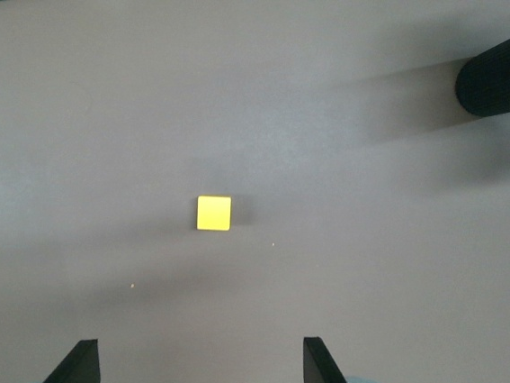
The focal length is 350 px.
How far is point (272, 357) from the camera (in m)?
0.599
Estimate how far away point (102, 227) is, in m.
0.582
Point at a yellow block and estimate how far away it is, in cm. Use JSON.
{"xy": [213, 207], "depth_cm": 52.4}
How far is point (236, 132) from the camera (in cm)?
56.0
